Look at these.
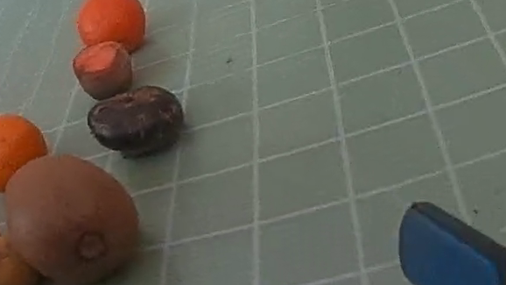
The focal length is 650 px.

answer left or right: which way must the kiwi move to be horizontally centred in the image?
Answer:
Right.
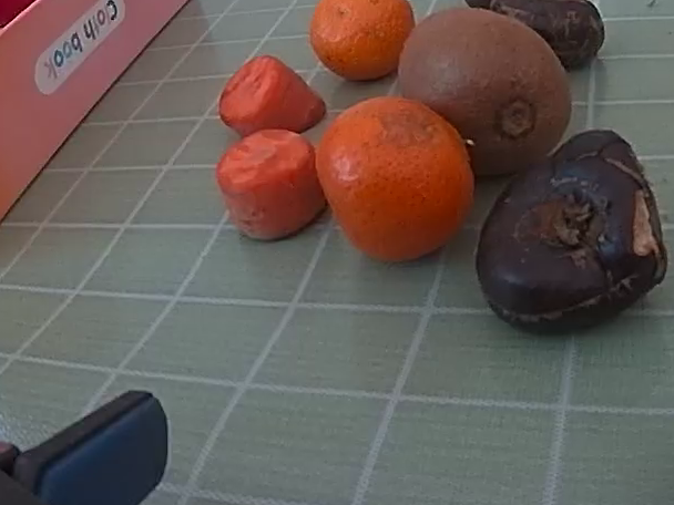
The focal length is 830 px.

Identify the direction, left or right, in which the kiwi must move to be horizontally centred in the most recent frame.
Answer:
Left.
